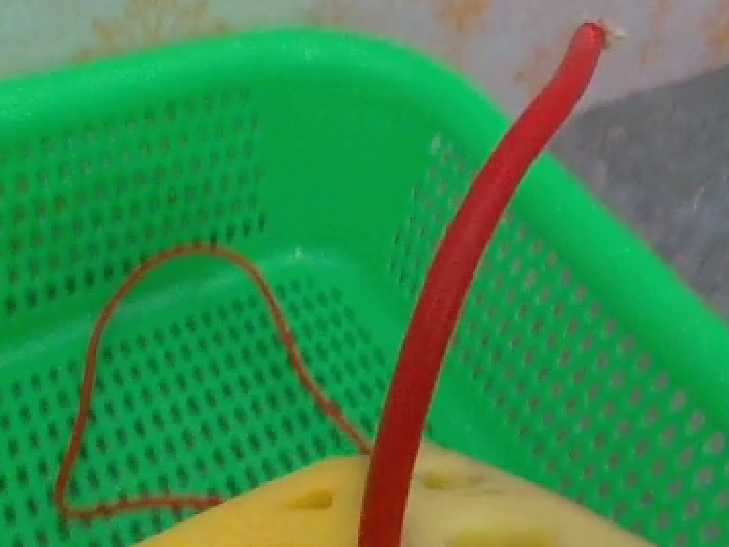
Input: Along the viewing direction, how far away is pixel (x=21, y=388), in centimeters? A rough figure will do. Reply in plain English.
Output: Pixel (x=21, y=388) sits about 30 cm away.
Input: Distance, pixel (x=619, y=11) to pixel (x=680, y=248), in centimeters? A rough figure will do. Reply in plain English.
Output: It's about 13 cm.
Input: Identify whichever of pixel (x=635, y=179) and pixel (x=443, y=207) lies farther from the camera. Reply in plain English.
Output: It would be pixel (x=635, y=179).
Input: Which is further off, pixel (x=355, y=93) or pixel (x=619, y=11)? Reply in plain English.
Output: I'd go with pixel (x=619, y=11).
